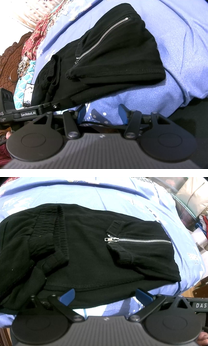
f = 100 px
The distance separating the silver zipper at (138, 240) and the black pants at (88, 250) is roughly 4.1 inches.
The distance from the camera to the blue bedsheet at (117, 199) exceeds that to point (32, 239) by 9.2 inches.
The depth of point (146, 286) is 6.8 inches.
Along the camera's viewing axis, the silver zipper at (138, 240) is 7.6 inches out.
